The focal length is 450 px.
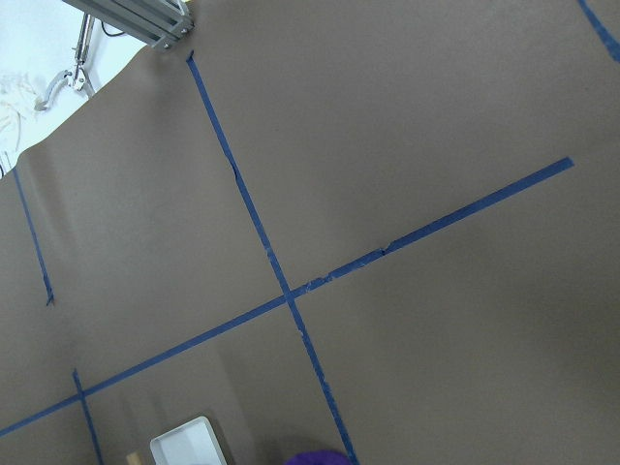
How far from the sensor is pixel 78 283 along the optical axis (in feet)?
2.27

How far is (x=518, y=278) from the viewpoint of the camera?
16.63 inches

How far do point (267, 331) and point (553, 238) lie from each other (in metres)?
0.33

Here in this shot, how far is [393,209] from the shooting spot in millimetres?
475

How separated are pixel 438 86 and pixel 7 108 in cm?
90.5

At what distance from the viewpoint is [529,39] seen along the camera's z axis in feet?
1.38

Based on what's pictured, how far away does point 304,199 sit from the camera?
521mm

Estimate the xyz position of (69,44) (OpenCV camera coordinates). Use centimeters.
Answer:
(-46.3, -35.8, 85.4)

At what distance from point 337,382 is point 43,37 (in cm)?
88.2

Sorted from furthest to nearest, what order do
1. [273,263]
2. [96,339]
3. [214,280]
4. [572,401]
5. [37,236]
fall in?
[37,236], [96,339], [214,280], [273,263], [572,401]

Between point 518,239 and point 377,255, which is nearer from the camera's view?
point 518,239

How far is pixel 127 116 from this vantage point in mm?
648

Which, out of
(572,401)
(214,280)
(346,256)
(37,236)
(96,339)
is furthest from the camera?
(37,236)

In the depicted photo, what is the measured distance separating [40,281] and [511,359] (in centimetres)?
70.4

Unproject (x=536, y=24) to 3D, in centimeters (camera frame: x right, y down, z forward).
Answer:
(21.0, -19.3, 41.7)

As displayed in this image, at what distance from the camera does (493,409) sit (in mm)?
431

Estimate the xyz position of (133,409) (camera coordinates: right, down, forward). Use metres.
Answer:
(-0.254, 0.255, 0.640)

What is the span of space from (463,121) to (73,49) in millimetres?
748

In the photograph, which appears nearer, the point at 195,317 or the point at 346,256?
the point at 346,256

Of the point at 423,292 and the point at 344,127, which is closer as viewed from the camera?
the point at 423,292

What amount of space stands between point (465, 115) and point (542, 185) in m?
0.10

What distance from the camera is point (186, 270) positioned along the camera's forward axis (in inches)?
23.53

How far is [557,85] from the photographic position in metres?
0.41
